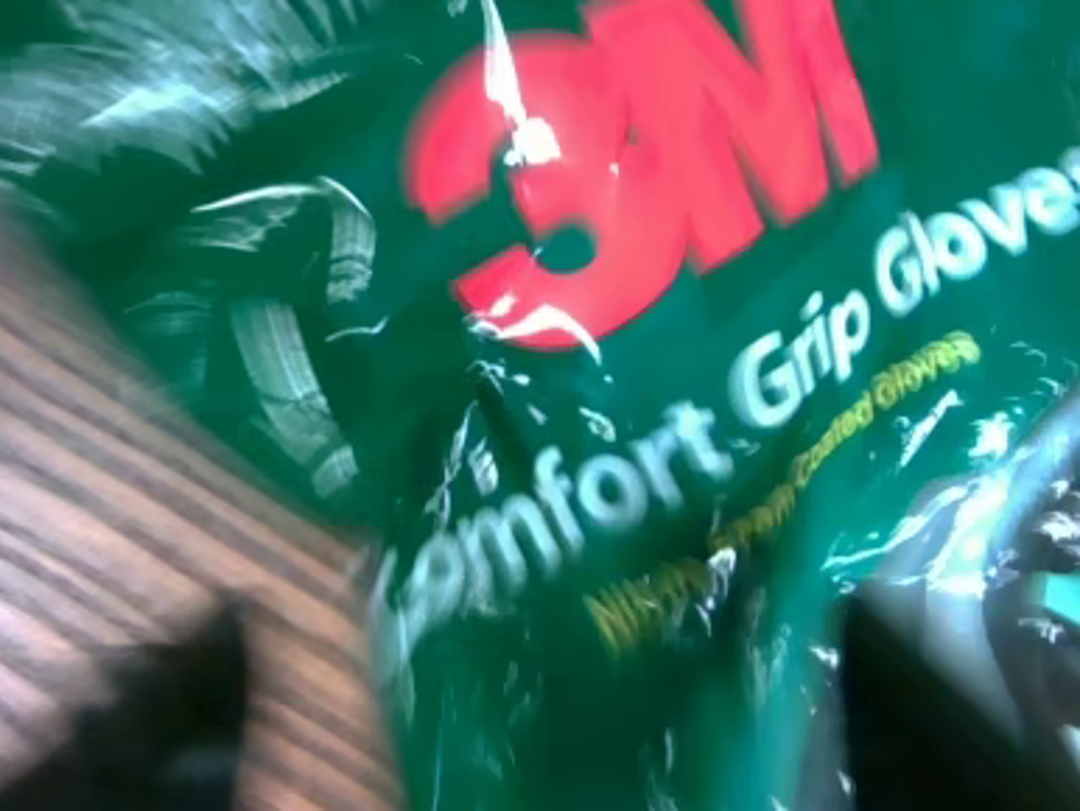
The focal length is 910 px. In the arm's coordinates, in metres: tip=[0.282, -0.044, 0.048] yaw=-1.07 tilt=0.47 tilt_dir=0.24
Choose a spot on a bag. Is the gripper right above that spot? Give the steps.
Bag: pixel (717, 230)
Spot straight below the gripper: (510, 540)
Gap right in the picture ≈ 0.031 m
Gap up in the picture ≈ 0.047 m
Picture right, in the arm's axes = (cos(yaw), sin(yaw)) = (cos(-1.07), sin(-1.07)) = (0.480, -0.877)
Picture up, in the arm's axes = (-sin(yaw), cos(yaw)) = (0.877, 0.480)
Move = gap right × picture right + gap up × picture up = 0.031 × (0.480, -0.877) + 0.047 × (0.877, 0.480) = (0.056, -0.005) m
Goal = tip + move = (0.282, -0.044) + (0.056, -0.005) = (0.338, -0.049) m
Length of the move = √(0.056² + (-0.005)²) = 0.056 m
Lined up (within 0.02 m)? 0.056 ≥ 0.02, so no
